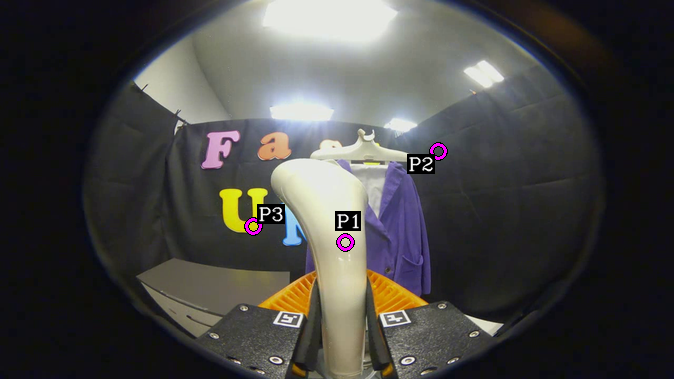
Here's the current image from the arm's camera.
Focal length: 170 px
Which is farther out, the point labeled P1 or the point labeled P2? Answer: point labeled P2
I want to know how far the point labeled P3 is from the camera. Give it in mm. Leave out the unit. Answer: 928
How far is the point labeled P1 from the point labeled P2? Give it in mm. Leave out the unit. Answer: 1087
